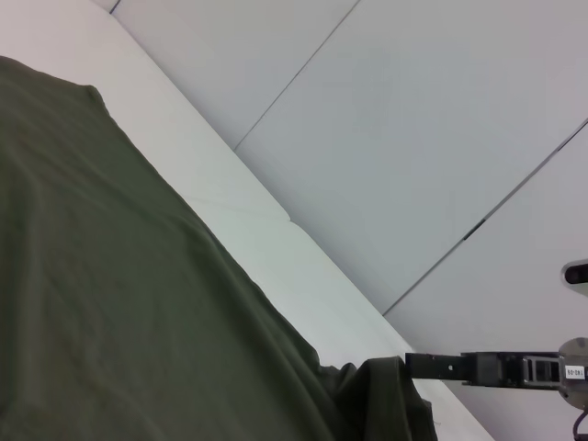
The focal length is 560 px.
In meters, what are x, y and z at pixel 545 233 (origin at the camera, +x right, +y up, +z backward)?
(0.359, -0.013, -0.788)

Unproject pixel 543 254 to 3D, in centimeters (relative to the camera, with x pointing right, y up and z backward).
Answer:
(35.6, -4.3, -78.8)

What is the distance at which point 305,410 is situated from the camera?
0.402 m

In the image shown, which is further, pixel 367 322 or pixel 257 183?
pixel 257 183

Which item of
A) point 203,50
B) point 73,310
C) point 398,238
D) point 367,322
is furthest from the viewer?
point 203,50

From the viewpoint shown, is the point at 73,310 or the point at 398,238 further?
the point at 398,238

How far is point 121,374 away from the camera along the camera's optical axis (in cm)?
32.0

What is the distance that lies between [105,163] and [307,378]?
26.9cm

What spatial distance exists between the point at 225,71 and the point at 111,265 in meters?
0.699

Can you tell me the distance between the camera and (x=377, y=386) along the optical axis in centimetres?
43.9

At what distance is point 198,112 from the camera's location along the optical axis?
104.5 cm

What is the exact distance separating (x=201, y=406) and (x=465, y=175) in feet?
2.011

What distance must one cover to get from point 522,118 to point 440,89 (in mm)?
127

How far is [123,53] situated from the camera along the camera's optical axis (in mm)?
945

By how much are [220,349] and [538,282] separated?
54.7 centimetres

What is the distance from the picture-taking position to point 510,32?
0.824 m

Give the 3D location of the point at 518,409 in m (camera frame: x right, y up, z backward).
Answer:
(0.321, -0.258, -0.788)

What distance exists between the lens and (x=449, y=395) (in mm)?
757

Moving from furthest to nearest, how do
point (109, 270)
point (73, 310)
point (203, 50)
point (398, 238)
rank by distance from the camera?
point (203, 50) > point (398, 238) > point (109, 270) > point (73, 310)

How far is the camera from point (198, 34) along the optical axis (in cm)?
105.1

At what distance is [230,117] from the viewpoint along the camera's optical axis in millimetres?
1016

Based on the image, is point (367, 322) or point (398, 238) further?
point (398, 238)

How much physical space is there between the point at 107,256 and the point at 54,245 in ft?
0.140
